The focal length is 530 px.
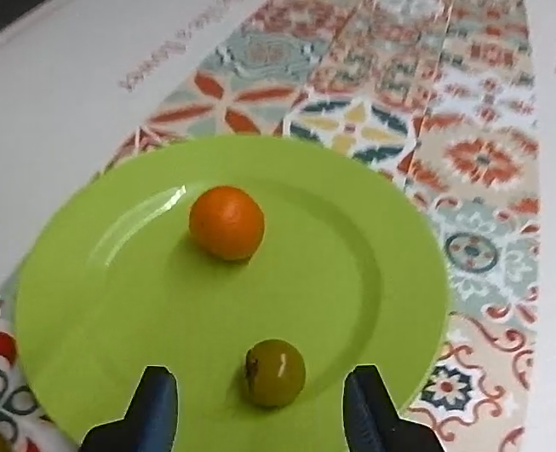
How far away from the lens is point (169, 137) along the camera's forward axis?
379 mm

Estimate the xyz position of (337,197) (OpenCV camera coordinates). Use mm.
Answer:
(35, -17, 306)

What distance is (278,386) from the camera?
0.212 meters

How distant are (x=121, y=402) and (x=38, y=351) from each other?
0.050 meters

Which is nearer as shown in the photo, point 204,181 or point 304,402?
point 304,402

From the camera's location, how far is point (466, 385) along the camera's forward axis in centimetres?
23.6

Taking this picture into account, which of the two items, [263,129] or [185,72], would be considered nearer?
[263,129]

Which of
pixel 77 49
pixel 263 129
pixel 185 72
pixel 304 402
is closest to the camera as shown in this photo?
pixel 304 402

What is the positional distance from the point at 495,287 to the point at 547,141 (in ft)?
0.553

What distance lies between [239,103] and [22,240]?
0.646 feet

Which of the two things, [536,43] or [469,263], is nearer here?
[469,263]

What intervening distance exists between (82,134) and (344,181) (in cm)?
21.2

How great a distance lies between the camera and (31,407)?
9.00 inches

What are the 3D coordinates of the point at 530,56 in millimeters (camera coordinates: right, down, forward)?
(262, -176, 480)

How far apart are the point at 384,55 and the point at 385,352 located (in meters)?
0.324

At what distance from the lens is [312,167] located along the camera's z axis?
32.1 cm

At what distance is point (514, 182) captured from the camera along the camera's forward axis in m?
0.340

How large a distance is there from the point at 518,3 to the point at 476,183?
1.321 feet

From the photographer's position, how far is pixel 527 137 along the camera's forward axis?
378mm

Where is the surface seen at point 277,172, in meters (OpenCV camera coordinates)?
(0.000, -0.033, 0.322)

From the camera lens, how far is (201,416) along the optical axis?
0.219m

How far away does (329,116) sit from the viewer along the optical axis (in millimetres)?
395

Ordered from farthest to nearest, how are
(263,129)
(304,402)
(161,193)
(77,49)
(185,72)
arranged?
(77,49), (185,72), (263,129), (161,193), (304,402)
